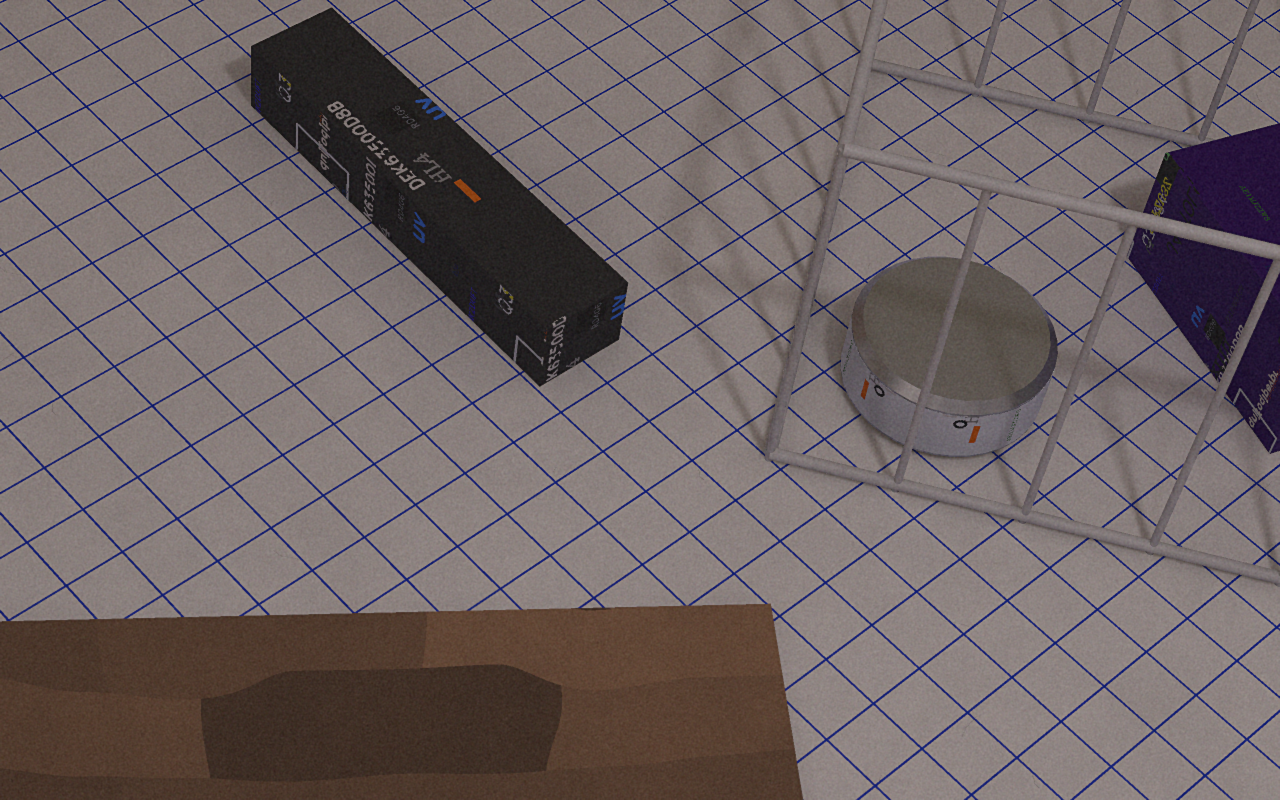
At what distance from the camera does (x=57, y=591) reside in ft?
3.214

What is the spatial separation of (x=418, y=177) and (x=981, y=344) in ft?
0.788

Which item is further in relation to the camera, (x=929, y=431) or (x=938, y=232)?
(x=938, y=232)

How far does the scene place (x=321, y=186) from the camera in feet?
3.692

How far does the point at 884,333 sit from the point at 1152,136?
0.216 meters

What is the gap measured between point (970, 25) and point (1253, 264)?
0.230 metres

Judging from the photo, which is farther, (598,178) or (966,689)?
(598,178)

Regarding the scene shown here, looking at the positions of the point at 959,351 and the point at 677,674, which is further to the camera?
the point at 959,351

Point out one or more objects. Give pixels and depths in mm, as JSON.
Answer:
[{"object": "can", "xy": [975, 362], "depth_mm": 1056}]

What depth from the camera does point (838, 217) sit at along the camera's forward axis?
114.8cm

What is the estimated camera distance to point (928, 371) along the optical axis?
39.27 inches

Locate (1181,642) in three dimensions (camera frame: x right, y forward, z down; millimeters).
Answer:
(210, 1023, 94)

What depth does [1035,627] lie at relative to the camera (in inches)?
40.15

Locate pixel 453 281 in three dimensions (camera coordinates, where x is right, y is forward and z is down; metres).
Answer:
(-0.077, 1.082, -0.049)

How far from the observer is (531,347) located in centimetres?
105.7

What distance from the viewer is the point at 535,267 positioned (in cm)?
105.9

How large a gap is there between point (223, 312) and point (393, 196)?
85mm

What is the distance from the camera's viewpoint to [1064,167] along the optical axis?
118.4cm
